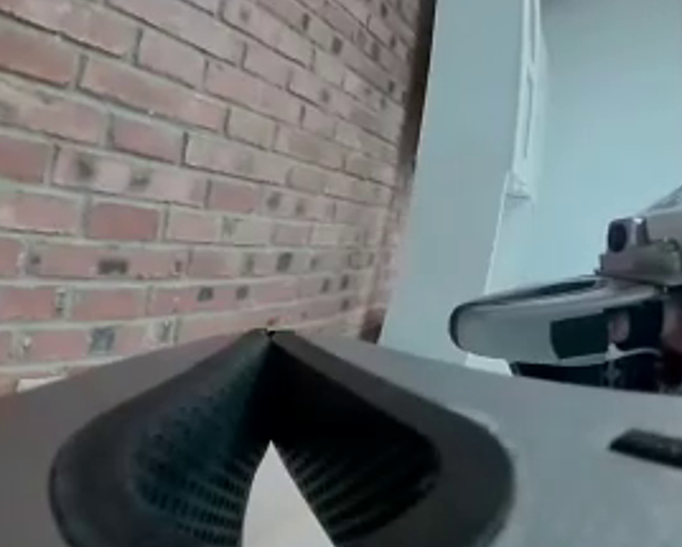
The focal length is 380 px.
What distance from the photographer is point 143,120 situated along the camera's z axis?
16.94 inches

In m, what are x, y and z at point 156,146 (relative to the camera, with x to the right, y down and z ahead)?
(-0.249, -0.164, 0.460)

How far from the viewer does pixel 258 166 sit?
635mm

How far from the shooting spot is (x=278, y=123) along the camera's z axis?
0.642 meters

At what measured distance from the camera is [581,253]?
1922 millimetres

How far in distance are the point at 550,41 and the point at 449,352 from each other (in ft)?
5.991

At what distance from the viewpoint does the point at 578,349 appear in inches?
7.30

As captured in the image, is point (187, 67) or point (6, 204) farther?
point (187, 67)

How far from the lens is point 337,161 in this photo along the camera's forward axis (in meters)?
0.832

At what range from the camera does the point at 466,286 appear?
0.995m

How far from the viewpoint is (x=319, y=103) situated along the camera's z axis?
0.720 meters

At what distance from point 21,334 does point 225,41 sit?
19.91 inches

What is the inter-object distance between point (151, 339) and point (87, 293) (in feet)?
0.453

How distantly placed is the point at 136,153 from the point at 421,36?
0.985 m

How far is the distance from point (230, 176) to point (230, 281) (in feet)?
0.613

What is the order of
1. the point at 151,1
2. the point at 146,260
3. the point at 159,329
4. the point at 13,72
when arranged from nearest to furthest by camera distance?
1. the point at 13,72
2. the point at 151,1
3. the point at 146,260
4. the point at 159,329

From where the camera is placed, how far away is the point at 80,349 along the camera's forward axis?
0.466 metres

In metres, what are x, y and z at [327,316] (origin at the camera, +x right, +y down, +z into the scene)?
(-0.033, 0.107, 0.980)

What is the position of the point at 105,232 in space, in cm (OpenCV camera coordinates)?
(-30.2, -3.8, 44.2)

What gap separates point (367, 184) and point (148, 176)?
61.0 centimetres

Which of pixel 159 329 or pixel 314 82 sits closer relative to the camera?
pixel 159 329

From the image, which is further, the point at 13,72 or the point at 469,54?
the point at 469,54

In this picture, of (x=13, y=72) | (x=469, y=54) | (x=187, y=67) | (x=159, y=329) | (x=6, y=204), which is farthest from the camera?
(x=469, y=54)
